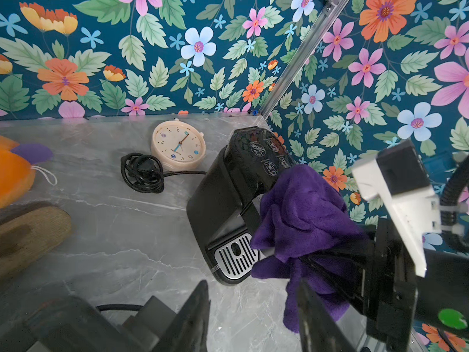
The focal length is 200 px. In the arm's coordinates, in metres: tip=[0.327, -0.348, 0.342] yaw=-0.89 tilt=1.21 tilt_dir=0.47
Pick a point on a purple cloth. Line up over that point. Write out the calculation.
Purple cloth: pixel (301, 210)
Spot straight below the gripper: (158, 330)
Offset right in the image: about 0.072 m
Offset up in the image: about 0.081 m
Image right, in the arm's axes = (cos(yaw), sin(yaw)) = (cos(-0.89), sin(-0.89)) = (0.629, -0.777)
Image up, in the arm's axes = (-sin(yaw), cos(yaw)) = (0.777, 0.629)
Move = offset right * image right + offset up * image up = 0.072 * (0.629, -0.777) + 0.081 * (0.777, 0.629) = (0.108, -0.005) m
New position = tip + move = (0.327, -0.348) + (0.108, -0.005) = (0.435, -0.353) m
Length of the move = sqrt(0.108^2 + (-0.005)^2) = 0.108 m
Lined up before the move (within 0.02 m)? 0.108 >= 0.02, so no
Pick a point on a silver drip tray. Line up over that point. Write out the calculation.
Silver drip tray: pixel (236, 259)
Spot straight below the gripper: (158, 330)
Offset right in the image: about 0.117 m
Offset up in the image: about 0.118 m
Image right, in the arm's axes = (cos(yaw), sin(yaw)) = (cos(-0.89), sin(-0.89)) = (0.629, -0.777)
Image up, in the arm's axes = (-sin(yaw), cos(yaw)) = (0.777, 0.629)
Move = offset right * image right + offset up * image up = 0.117 * (0.629, -0.777) + 0.118 * (0.777, 0.629) = (0.165, -0.017) m
New position = tip + move = (0.327, -0.348) + (0.165, -0.017) = (0.492, -0.365) m
Length of the move = sqrt(0.165^2 + (-0.017)^2) = 0.166 m
Lined up before the move (within 0.02 m)? 0.166 >= 0.02, so no
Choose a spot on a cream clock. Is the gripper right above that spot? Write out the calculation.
Cream clock: pixel (178, 148)
Spot straight below the gripper: (158, 330)
Offset right in the image: about -0.059 m (measured in the arm's xy plane; from this camera angle, the point appears right of the landing spot)
Offset up in the image: about 0.329 m
Image right, in the arm's axes = (cos(yaw), sin(yaw)) = (cos(-0.89), sin(-0.89)) = (0.629, -0.777)
Image up, in the arm's axes = (-sin(yaw), cos(yaw)) = (0.777, 0.629)
Move = offset right * image right + offset up * image up = -0.059 * (0.629, -0.777) + 0.329 * (0.777, 0.629) = (0.219, 0.253) m
New position = tip + move = (0.327, -0.348) + (0.219, 0.253) = (0.546, -0.095) m
Length of the move = sqrt(0.219^2 + 0.253^2) = 0.335 m
Lined up (within 0.02 m)? 0.335 >= 0.02, so no
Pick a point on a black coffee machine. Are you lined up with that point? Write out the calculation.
Black coffee machine: pixel (243, 170)
Spot straight below the gripper: (158, 330)
Offset right in the image: about 0.038 m
Offset up in the image: about 0.170 m
Image right, in the arm's axes = (cos(yaw), sin(yaw)) = (cos(-0.89), sin(-0.89)) = (0.629, -0.777)
Image up, in the arm's axes = (-sin(yaw), cos(yaw)) = (0.777, 0.629)
Move = offset right * image right + offset up * image up = 0.038 * (0.629, -0.777) + 0.170 * (0.777, 0.629) = (0.156, 0.077) m
New position = tip + move = (0.327, -0.348) + (0.156, 0.077) = (0.483, -0.271) m
Length of the move = sqrt(0.156^2 + 0.077^2) = 0.174 m
Lined up (within 0.02 m)? 0.174 >= 0.02, so no
